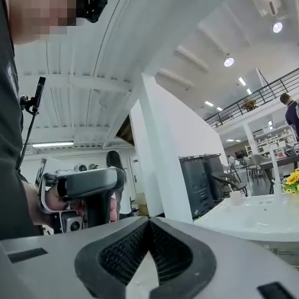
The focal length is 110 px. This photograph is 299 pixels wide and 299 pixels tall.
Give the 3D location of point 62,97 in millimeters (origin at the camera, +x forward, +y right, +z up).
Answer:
(1827, -1661, 1039)

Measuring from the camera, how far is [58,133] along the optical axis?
267.5 cm

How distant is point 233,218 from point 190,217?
76.5cm

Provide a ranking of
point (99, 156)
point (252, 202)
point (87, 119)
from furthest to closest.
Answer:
1. point (99, 156)
2. point (87, 119)
3. point (252, 202)

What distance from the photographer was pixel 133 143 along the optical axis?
376.1 centimetres

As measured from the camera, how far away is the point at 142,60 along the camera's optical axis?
5.128 feet

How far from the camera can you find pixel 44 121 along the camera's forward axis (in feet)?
7.26

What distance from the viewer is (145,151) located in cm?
228.2

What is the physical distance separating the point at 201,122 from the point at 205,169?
2.23 meters

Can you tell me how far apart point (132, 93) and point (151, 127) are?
0.99 meters

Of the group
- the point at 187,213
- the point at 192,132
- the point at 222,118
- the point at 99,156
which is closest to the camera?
the point at 187,213

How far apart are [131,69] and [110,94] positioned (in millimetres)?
696

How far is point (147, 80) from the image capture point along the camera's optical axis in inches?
61.53

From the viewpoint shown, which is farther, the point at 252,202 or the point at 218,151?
the point at 218,151

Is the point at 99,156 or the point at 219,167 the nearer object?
the point at 219,167

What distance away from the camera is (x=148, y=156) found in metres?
2.26

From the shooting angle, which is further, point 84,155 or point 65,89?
point 84,155

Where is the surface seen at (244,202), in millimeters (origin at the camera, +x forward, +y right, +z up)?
(669, 724, -385)

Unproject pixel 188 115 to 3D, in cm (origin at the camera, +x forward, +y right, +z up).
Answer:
(352.5, 124.0, 109.1)

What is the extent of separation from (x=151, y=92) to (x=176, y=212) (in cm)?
153.4

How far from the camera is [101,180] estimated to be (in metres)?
0.12

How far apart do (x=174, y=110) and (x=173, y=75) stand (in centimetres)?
383.7

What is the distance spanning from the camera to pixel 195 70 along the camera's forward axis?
18.217 feet
